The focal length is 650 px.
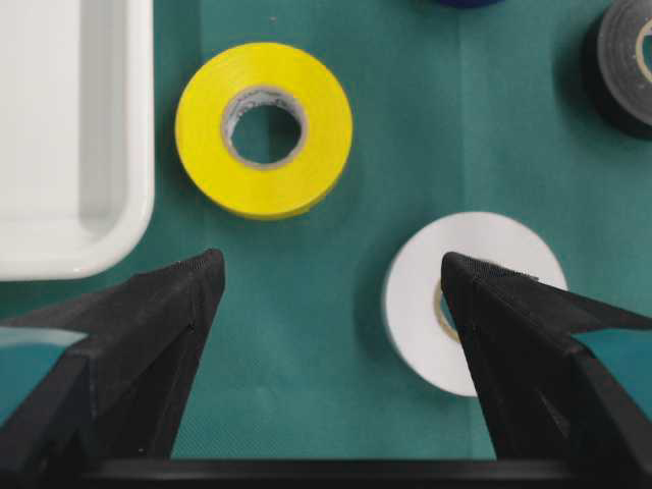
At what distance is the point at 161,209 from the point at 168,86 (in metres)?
0.055

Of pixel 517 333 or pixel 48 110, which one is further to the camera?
pixel 48 110

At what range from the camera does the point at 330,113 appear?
271 millimetres

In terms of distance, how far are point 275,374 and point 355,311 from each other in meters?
0.043

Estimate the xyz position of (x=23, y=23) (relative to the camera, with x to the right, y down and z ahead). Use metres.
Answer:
(-0.131, -0.097, 0.289)

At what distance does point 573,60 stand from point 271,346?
18.8 centimetres

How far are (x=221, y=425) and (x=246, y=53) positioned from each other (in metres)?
0.157

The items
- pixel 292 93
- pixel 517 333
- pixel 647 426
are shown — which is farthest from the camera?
pixel 292 93

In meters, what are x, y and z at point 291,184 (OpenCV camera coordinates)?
(-0.010, -0.023, 0.267)

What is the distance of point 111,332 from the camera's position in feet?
0.344

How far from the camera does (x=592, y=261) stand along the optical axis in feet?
0.938

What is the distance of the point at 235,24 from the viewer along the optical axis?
0.292 meters

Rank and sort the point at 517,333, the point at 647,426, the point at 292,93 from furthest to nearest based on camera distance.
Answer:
the point at 292,93
the point at 517,333
the point at 647,426

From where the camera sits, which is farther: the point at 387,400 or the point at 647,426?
the point at 387,400

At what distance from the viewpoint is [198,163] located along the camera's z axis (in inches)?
10.50

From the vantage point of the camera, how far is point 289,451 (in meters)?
0.272

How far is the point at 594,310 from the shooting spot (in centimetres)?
11.0

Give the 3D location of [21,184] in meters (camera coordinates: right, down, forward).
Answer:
(-0.128, -0.024, 0.283)

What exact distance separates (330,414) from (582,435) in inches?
7.65

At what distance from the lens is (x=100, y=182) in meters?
0.285

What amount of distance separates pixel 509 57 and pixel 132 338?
24.5 centimetres

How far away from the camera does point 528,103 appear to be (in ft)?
0.962

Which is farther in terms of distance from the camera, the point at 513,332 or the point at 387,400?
the point at 387,400
